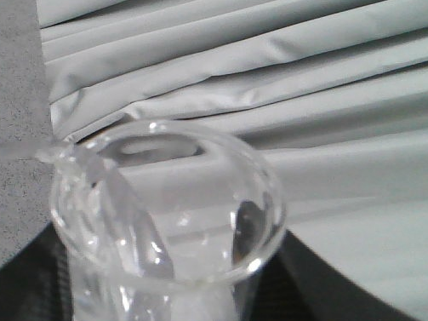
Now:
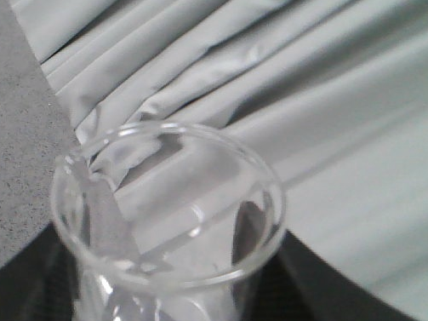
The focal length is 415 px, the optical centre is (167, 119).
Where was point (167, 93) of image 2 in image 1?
[155, 103]
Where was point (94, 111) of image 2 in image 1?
[77, 94]
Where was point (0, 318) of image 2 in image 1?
on the gripper
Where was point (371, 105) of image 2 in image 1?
[334, 180]
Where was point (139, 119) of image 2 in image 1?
[119, 118]
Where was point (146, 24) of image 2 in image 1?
[159, 31]
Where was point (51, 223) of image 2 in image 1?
on the gripper
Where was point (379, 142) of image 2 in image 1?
[329, 216]
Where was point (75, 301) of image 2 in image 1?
moved
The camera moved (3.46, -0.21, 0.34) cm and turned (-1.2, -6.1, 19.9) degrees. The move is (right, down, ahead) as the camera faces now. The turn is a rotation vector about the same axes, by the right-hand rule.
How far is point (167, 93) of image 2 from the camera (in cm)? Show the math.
Same point in image 1: (155, 103)
Lens distortion: small
With the camera's turn undone = (155, 103) rotated by (1.2, 6.1, -19.9) degrees = (192, 92)
Disparity in x = 192 - 167 = 25 px
Pixels from centre = 192 - 167 = 25 px
Depth = (focal length * move right - pixels from centre * move ahead) / disparity = (415 * 3.46 - 25 * 0.34) / 25 = (1435.9 - 8.5) / 25 = 1427.4 / 25 = 57.1 cm
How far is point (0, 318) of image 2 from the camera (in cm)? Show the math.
Same point in image 1: it moves with the camera, so can't triangulate
Depth: about 6.5 cm
